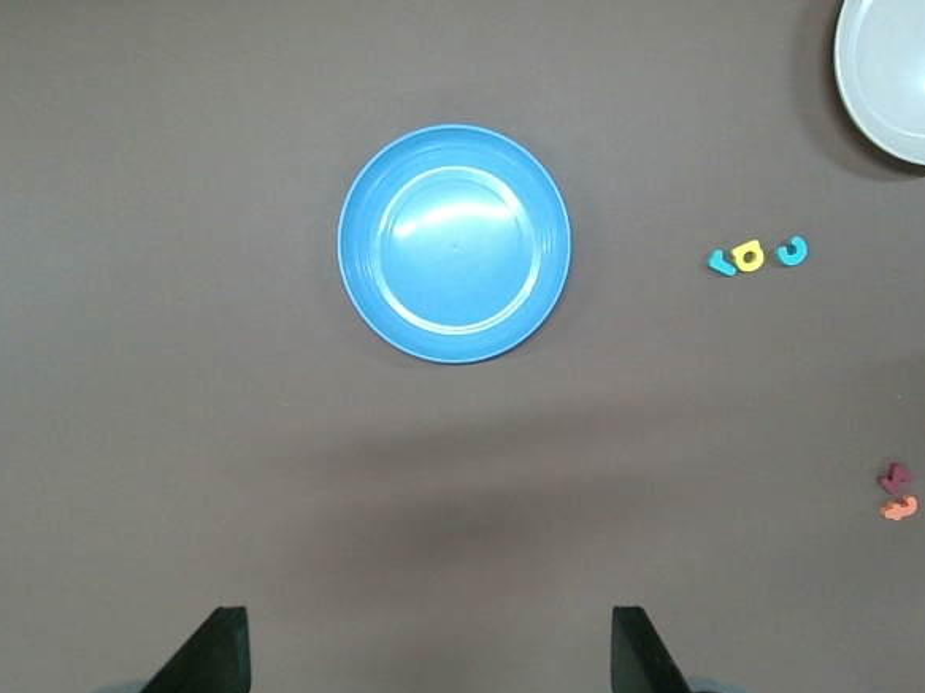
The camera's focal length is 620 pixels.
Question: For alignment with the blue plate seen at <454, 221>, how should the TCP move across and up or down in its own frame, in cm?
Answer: The gripper should go 0.5 cm to the left and 17.4 cm up.

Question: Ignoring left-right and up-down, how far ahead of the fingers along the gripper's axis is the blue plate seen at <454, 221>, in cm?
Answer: Close to 38.8 cm.

